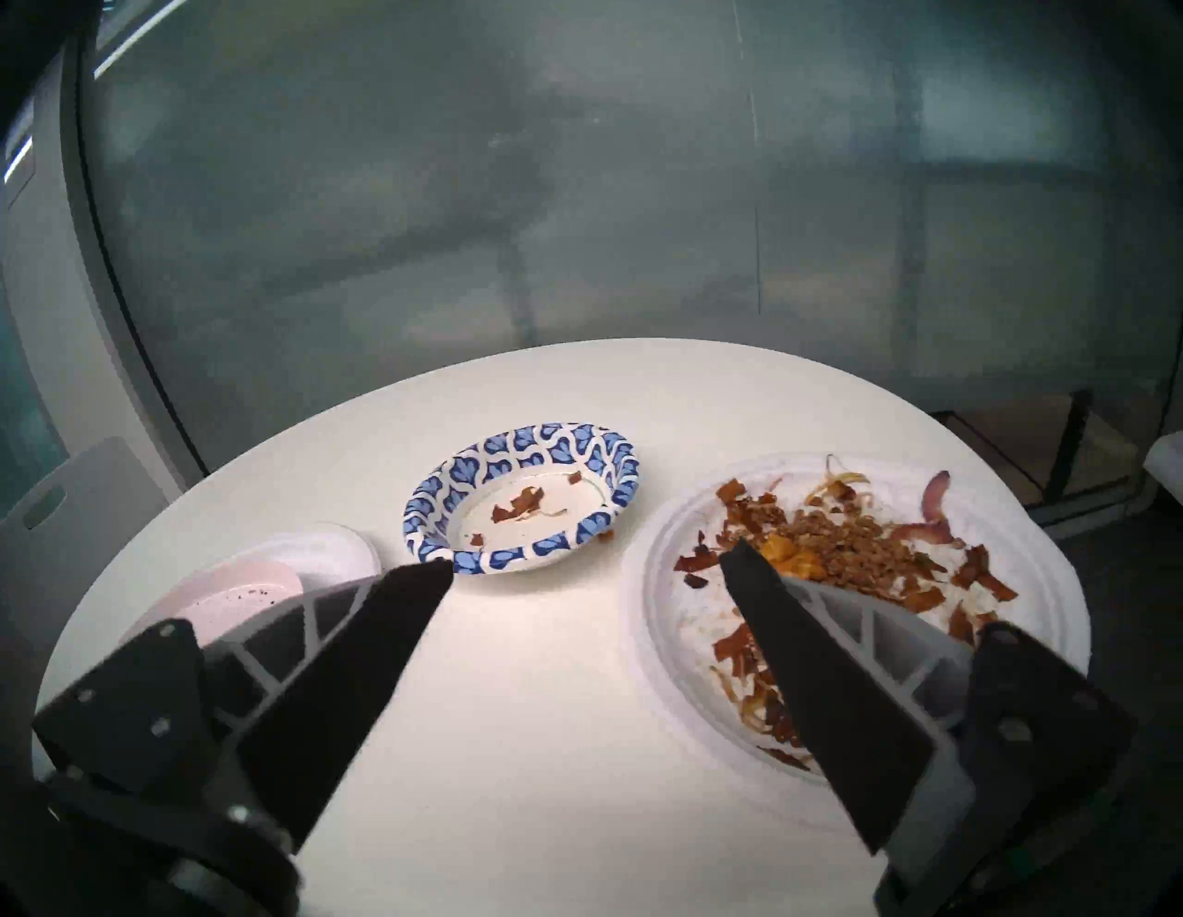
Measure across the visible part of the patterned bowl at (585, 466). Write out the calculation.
Real size ≈ 17.2 cm
Edge pixels: (403, 530), (639, 468)
Size in the image = √((639 − 403)² + (530 − 468)²) = 244 px
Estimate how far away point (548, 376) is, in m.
0.64
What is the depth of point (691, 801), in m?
0.17
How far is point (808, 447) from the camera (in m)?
0.38
